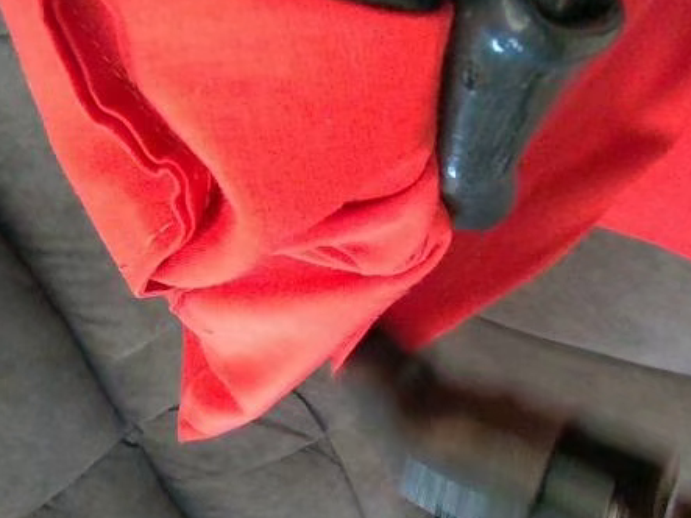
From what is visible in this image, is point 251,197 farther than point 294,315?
No

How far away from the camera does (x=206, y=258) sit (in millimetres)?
82

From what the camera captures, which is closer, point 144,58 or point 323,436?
point 144,58

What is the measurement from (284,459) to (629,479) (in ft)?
2.38

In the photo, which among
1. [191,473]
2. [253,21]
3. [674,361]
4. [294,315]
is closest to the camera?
[253,21]

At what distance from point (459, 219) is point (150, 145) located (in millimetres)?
41

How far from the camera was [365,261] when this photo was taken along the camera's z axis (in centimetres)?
8.2

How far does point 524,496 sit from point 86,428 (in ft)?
1.98

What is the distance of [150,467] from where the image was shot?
0.71 m

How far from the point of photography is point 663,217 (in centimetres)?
34.6

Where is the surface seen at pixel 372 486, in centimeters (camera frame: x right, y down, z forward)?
(3.8, 31.6, 86.4)

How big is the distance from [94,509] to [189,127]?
69.4 centimetres

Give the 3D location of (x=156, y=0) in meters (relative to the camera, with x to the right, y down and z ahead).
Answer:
(-0.018, -0.025, 0.060)

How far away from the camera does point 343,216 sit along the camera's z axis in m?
0.07

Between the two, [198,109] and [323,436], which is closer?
[198,109]

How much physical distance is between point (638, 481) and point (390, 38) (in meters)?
0.09

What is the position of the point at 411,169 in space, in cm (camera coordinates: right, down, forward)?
(0.7, -1.0, 6.9)

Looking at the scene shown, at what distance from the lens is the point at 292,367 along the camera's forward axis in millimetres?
130

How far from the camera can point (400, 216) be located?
0.07m

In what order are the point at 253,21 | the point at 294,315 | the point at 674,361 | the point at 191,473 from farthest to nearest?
the point at 191,473 → the point at 674,361 → the point at 294,315 → the point at 253,21

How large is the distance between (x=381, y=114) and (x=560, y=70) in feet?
0.06

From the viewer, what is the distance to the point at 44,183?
1.680 feet

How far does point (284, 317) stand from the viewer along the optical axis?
10.4 centimetres
